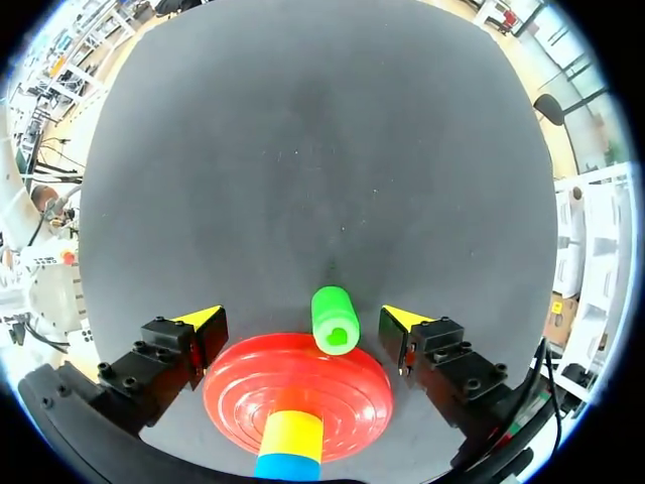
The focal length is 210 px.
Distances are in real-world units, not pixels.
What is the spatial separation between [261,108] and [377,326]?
0.195 meters

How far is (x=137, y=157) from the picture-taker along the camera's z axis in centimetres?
15.4

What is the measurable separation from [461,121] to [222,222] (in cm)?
23.0

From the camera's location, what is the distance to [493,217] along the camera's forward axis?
0.141m

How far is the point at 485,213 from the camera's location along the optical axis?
14.1 cm

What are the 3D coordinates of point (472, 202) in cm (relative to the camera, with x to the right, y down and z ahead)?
(13.8, -2.8, 14.2)

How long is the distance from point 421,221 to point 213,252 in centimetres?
15.9

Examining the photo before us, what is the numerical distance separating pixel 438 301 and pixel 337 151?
14.2cm

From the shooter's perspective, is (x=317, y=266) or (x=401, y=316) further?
(x=317, y=266)

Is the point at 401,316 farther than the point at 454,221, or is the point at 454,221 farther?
the point at 454,221

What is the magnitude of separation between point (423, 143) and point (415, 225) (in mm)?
68

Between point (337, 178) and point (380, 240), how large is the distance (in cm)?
5.3

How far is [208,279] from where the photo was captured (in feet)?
0.491

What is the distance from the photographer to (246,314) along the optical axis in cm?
14.8

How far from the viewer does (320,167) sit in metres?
0.147

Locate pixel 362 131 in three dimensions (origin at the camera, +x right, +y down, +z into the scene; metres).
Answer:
(0.040, -0.079, 0.146)

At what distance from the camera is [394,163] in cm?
14.5

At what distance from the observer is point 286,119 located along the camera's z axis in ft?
0.485

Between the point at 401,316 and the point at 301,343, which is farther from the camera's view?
the point at 301,343

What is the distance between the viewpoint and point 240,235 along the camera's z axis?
0.149 meters

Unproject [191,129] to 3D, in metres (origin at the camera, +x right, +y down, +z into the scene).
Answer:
(-0.105, -0.094, 0.151)
